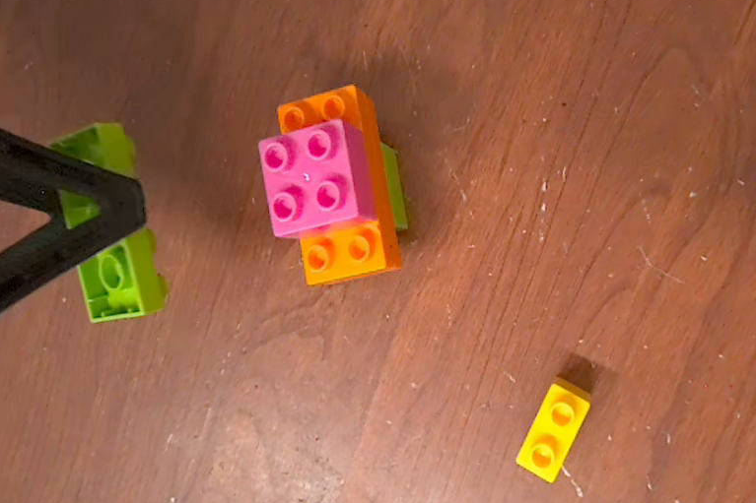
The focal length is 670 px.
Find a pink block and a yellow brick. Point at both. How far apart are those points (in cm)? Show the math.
Pink block: at (313, 162), depth ~ 22.2 cm
Yellow brick: at (563, 412), depth ~ 23.9 cm
Offset in the image plane ~ 11.8 cm
Depth offset = 23.9 - 22.2 = 1.7 cm
Distance = sqrt(offset in the image plane**2 + depth offset**2) = sqrt(11.8**2 + 1.7**2) = 11.9 cm
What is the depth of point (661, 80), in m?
0.25
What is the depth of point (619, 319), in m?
0.25
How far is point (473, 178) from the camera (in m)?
0.27
